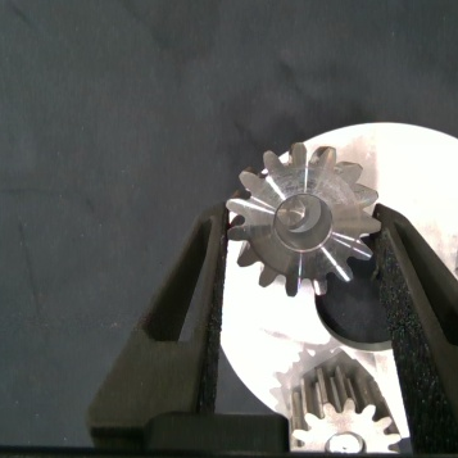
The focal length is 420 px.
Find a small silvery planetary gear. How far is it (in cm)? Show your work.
Pixel: (308, 222)
Edge pixels: (297, 144), (308, 279)
Size in the image = √((308 − 297)² + (279 − 144)²) = 135 px
True size ≈ 3.7 cm
Distance = focal length × true size / size in the image = 420 × 3.7 / 135 = 11.5 cm
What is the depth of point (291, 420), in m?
0.180
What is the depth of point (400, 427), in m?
0.186
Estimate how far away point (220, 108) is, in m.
0.166
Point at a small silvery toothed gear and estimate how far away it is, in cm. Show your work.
Pixel: (336, 403)
Edge pixels: (291, 402), (385, 402)
Size in the image = 385 − 291 = 94 px
True size ≈ 3.8 cm
Distance = focal length × true size / size in the image = 420 × 3.8 / 94 = 17.0 cm
